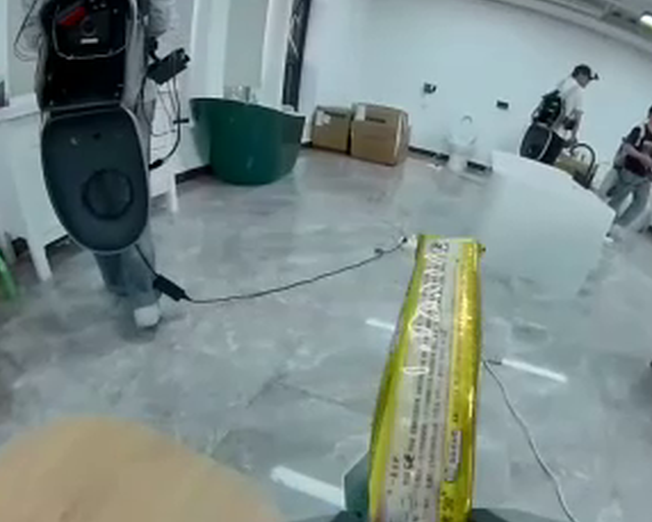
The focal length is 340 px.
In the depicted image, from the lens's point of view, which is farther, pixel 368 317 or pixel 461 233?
pixel 461 233

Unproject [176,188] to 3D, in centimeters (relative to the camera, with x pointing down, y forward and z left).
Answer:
(-59.8, 280.8, 118.9)

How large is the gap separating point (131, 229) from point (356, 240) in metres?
1.33

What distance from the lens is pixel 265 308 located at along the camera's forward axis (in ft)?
4.73

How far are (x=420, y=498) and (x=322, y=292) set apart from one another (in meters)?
1.48

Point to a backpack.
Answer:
[103,1]

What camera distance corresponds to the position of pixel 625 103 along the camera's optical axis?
376.4cm

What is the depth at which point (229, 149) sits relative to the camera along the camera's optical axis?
274.7 cm

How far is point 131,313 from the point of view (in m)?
1.37

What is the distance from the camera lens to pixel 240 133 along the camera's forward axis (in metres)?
2.65

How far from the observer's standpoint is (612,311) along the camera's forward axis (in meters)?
1.66

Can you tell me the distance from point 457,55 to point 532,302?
4557mm

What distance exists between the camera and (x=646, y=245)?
10.839 feet

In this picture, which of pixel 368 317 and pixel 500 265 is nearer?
pixel 368 317

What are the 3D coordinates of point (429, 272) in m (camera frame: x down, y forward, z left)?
(0.004, 0.150, -0.046)

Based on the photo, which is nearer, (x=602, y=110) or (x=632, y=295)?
(x=632, y=295)

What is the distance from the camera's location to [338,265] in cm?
181.9

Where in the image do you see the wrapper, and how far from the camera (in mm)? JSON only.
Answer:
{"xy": [429, 452], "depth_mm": 97}

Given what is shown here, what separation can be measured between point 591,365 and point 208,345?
1.62m
